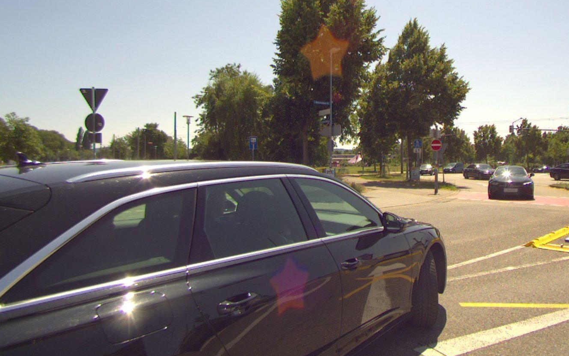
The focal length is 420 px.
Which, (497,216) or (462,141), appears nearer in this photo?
(497,216)

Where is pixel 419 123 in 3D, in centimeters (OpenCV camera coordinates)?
(958, -371, 2886)

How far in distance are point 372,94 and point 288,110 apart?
10.2 m

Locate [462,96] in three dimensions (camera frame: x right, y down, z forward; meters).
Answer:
(13.06, -5.78, 29.58)

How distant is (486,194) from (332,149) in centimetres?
764

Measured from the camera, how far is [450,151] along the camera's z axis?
76488mm

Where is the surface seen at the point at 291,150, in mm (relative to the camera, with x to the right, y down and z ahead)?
(806, -2619, 41198)

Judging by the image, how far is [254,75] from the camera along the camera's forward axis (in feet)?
145

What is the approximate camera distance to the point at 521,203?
14.2 m

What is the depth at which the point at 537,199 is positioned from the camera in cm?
1573

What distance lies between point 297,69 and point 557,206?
44.0ft

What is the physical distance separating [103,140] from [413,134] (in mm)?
27377

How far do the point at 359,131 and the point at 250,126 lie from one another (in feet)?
46.9

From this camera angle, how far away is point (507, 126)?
56871 millimetres

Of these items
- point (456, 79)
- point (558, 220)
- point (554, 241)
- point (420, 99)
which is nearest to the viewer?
point (554, 241)

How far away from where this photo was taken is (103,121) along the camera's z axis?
1405 centimetres

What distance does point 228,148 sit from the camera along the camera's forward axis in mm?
45077

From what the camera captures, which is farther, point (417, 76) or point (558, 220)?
point (417, 76)

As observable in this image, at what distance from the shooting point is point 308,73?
22.6 meters

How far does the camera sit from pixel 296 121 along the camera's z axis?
2342cm

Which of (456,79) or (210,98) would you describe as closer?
(456,79)

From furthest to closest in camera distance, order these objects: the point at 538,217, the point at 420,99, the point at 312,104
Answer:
the point at 420,99, the point at 312,104, the point at 538,217

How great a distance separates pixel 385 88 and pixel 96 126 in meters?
21.6
